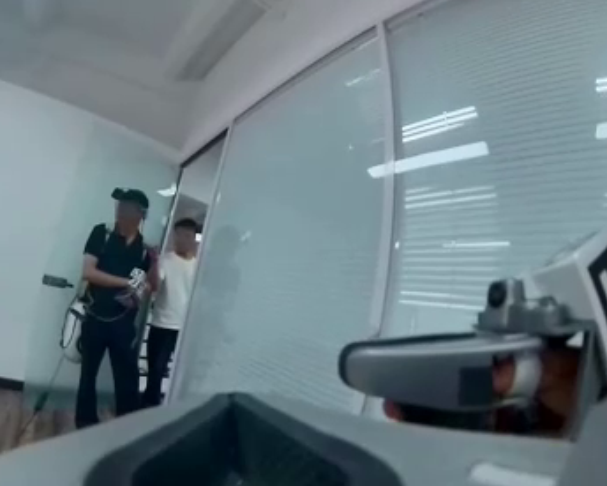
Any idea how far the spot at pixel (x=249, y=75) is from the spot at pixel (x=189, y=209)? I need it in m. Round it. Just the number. 1.25
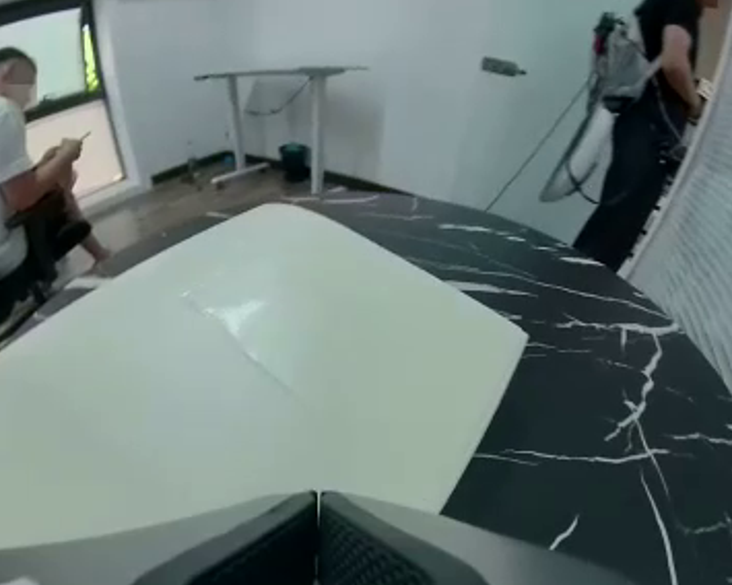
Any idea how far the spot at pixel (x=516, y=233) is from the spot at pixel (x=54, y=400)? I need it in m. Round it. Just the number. 0.53
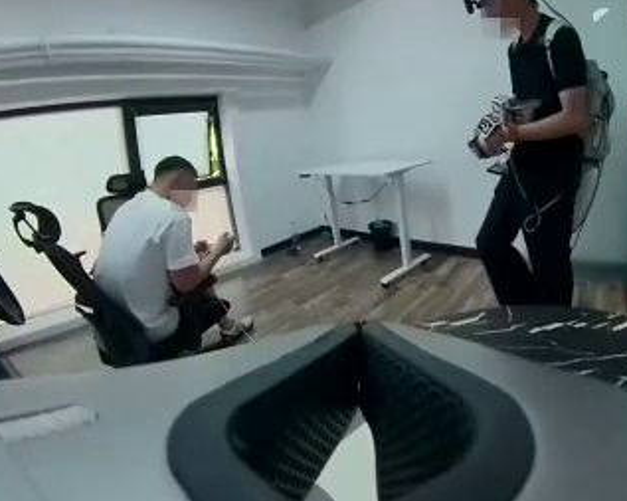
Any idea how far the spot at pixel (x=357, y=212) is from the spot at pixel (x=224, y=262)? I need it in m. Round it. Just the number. 1.48
